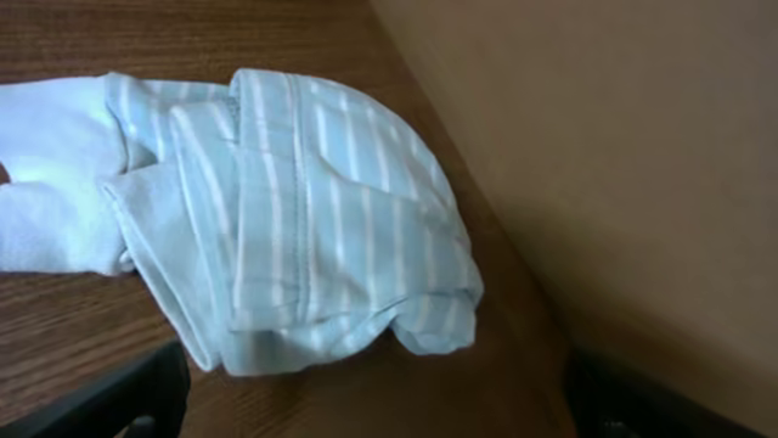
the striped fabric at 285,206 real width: 11 centimeters
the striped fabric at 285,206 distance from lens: 12 centimeters
